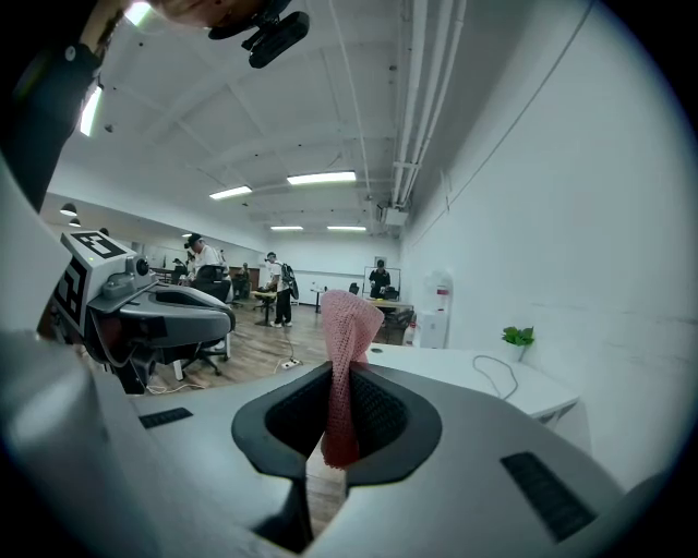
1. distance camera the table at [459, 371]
0.59 m
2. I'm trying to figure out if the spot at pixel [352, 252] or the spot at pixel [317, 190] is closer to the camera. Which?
the spot at pixel [317, 190]
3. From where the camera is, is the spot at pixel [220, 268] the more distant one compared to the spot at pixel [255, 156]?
nope
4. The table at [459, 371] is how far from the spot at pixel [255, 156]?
4.44 m
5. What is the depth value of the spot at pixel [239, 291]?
4.72 m
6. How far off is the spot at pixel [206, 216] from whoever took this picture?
3.95 m
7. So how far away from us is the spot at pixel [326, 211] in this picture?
5.20 m
